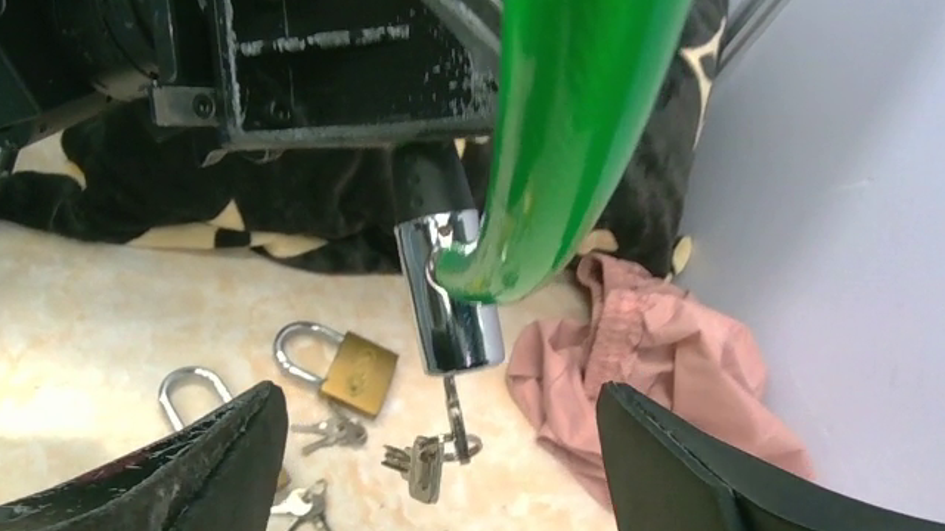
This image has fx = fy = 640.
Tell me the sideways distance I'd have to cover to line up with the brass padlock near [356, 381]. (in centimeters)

8.3 left

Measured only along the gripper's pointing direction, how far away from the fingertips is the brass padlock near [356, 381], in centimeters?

21.0

